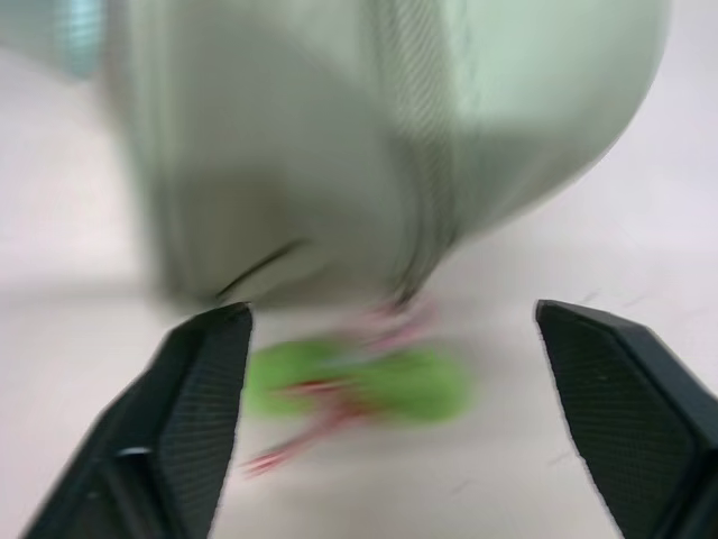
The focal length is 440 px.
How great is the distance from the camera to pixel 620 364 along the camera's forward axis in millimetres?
72

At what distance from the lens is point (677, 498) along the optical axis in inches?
2.45

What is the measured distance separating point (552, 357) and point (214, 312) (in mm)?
72

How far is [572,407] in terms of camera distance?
8.7 centimetres

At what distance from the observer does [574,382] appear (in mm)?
86

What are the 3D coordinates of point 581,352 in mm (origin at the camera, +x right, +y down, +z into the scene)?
(43, 16, 84)

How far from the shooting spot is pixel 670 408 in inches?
2.46

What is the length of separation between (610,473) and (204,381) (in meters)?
0.069

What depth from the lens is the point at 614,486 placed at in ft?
0.241

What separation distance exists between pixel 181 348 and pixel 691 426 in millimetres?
76

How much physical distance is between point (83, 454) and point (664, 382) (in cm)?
8.3

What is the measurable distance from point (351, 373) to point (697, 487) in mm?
104

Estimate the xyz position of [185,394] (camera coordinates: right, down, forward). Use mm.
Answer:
(-24, 18, 65)

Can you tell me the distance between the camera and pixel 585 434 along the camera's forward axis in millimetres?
82

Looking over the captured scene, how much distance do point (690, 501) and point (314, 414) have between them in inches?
4.02

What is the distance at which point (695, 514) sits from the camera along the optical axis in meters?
0.063

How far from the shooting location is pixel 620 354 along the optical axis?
73mm

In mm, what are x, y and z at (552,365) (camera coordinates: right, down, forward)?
(43, 21, 96)
